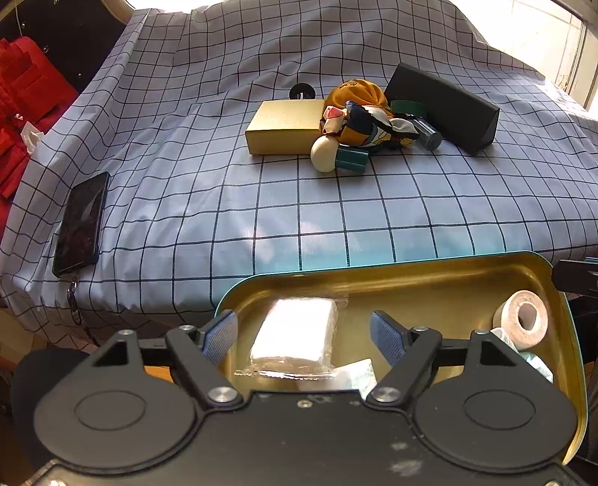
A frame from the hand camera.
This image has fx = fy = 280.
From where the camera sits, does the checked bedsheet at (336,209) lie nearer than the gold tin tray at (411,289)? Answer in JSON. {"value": false}
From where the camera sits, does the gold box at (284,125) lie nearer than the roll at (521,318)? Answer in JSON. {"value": false}
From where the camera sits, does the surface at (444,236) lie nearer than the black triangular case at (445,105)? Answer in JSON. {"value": true}
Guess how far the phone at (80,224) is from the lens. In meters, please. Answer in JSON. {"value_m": 0.28}
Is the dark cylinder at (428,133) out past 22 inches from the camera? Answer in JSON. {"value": false}
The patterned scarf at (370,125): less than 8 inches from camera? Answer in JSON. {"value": false}
